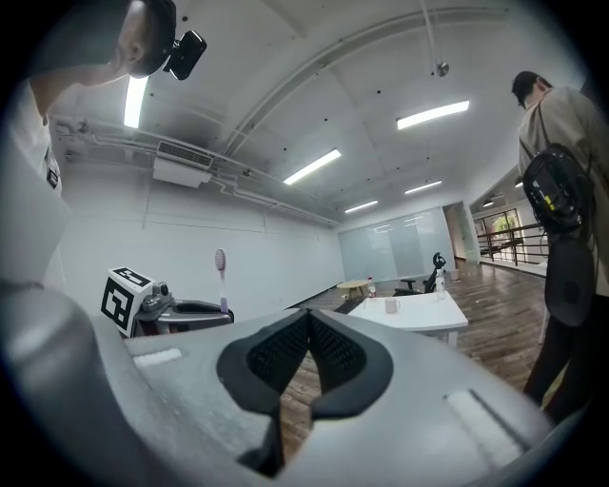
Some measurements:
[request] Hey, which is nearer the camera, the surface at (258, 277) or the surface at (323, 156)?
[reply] The surface at (323, 156)
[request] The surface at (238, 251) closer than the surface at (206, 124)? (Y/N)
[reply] N
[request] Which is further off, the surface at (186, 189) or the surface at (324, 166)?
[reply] The surface at (324, 166)
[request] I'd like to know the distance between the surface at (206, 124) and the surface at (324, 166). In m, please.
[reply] 2.81 meters
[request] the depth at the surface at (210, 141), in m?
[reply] 1.91 meters
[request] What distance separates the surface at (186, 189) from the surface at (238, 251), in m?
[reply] 1.66 meters
